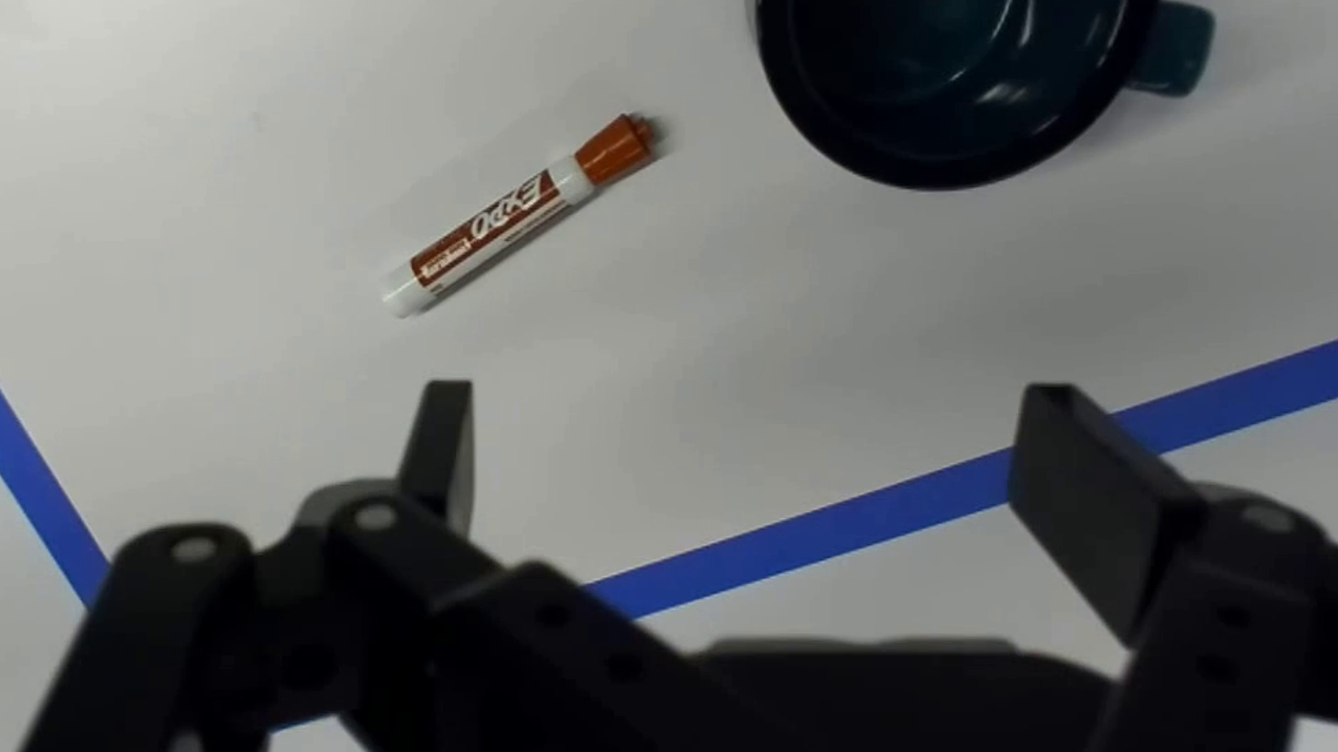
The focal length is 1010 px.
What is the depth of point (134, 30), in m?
0.38
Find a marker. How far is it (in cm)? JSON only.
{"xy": [521, 216], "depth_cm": 37.9}
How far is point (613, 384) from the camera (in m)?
0.41
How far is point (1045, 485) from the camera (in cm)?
15.0
